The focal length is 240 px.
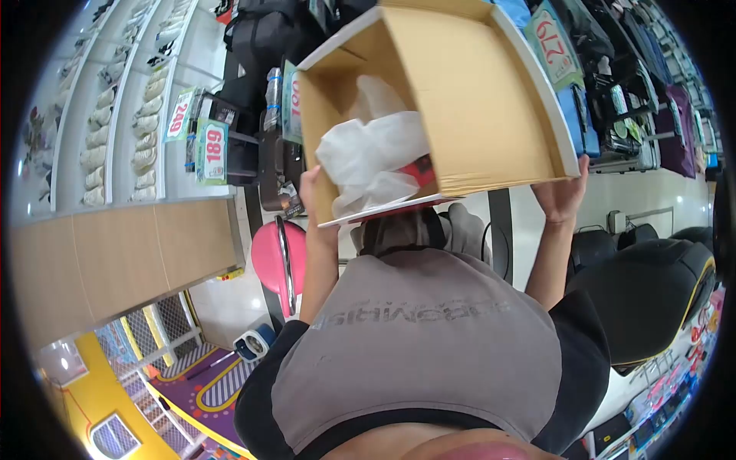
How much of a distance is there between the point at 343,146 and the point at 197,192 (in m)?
1.635

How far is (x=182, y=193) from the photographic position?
133.4 cm

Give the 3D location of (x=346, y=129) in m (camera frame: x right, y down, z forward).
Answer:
(-0.036, -0.148, 0.329)

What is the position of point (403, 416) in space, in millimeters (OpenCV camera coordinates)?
(23, 135, 129)

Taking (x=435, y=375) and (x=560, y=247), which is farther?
(x=560, y=247)

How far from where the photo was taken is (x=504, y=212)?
1410mm

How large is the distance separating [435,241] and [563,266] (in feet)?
0.863

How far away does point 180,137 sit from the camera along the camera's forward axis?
1.830 feet

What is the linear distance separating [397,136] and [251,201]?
6.150 feet

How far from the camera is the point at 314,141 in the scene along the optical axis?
38.7cm

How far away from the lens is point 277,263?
79.9cm

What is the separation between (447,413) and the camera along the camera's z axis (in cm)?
12.2

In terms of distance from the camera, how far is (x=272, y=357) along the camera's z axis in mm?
248

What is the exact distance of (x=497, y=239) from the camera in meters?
1.471

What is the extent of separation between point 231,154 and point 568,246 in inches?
43.55

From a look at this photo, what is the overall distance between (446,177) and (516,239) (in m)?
1.518

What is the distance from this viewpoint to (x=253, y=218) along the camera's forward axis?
1.878 metres

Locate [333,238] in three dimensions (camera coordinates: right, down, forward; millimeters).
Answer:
(-67, 16, 415)

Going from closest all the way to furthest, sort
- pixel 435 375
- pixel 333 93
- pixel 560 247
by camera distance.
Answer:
pixel 435 375, pixel 560 247, pixel 333 93

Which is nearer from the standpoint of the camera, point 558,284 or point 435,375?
point 435,375

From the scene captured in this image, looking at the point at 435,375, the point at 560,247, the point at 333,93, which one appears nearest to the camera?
the point at 435,375

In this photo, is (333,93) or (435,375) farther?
(333,93)

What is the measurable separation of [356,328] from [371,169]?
0.240 metres
